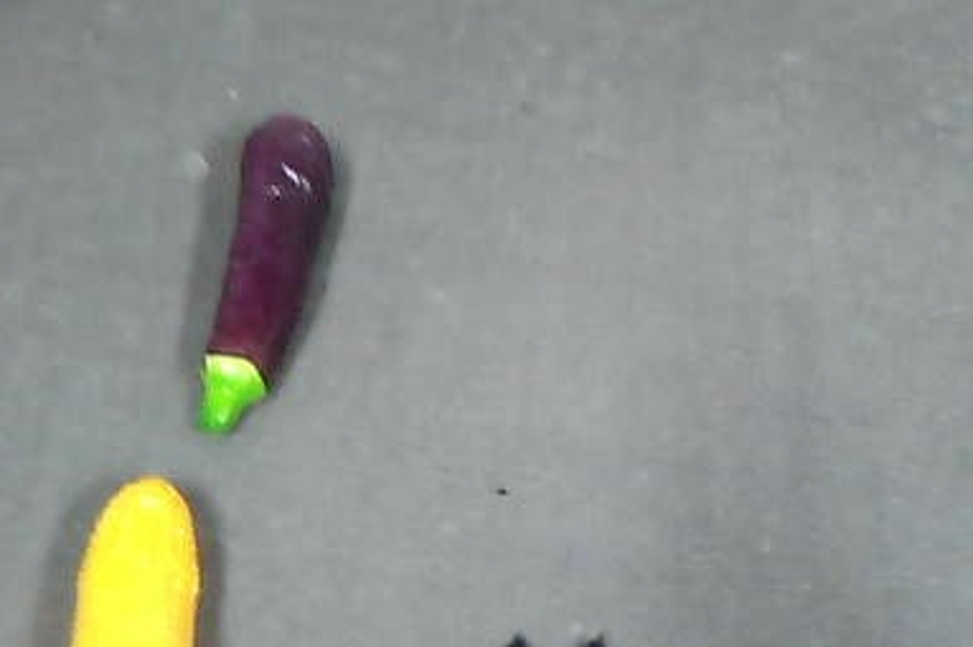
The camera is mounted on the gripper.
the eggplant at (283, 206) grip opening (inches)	1.3
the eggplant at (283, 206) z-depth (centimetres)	50.9
